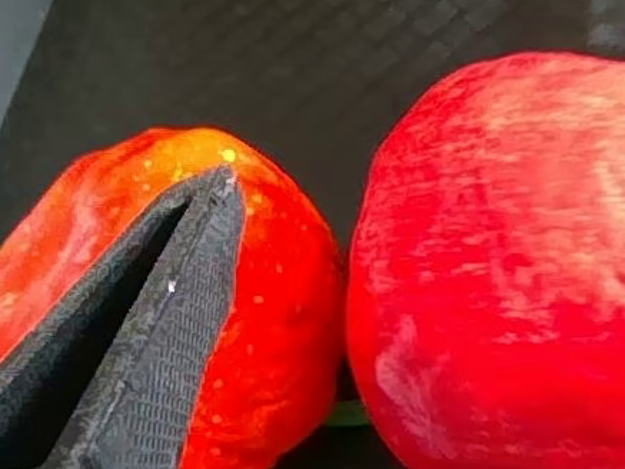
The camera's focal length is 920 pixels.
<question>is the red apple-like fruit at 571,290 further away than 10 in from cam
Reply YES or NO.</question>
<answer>NO.</answer>
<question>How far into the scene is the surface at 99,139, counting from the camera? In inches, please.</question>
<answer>11.9</answer>
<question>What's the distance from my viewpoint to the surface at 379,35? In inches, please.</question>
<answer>11.0</answer>
